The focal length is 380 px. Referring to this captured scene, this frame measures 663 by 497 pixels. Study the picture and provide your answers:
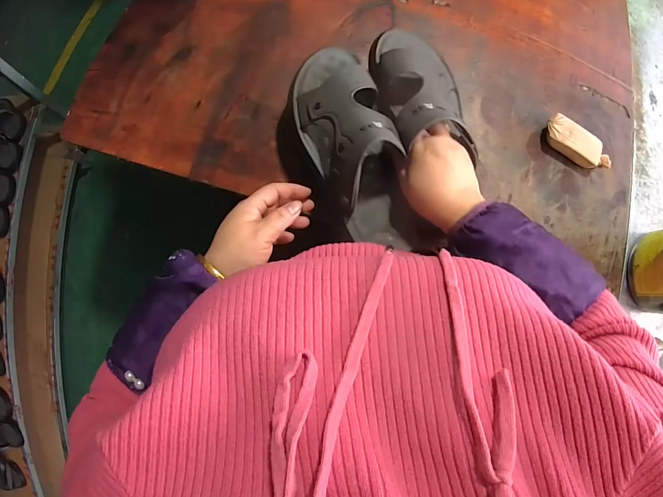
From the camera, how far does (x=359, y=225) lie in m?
0.41

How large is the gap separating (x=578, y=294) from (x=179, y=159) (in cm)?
47.5

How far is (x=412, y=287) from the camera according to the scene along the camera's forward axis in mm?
250

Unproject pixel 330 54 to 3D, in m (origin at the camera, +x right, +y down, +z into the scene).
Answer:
(-0.010, -0.226, 0.402)

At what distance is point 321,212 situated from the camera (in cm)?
42.2

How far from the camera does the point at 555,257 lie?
1.003ft

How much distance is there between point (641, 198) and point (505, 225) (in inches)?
14.20

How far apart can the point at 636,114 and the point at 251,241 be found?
2.124ft

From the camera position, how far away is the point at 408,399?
0.622ft

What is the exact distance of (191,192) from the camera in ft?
3.40

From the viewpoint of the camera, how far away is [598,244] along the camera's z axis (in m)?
0.44

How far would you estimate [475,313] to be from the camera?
0.731 ft

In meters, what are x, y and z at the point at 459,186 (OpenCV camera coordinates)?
(0.126, -0.062, 0.355)

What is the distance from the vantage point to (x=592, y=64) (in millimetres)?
467

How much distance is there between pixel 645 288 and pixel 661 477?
0.41 metres

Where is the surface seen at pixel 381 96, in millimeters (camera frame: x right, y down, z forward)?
(52, -174, 402)

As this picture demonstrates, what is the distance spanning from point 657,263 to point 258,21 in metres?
0.67
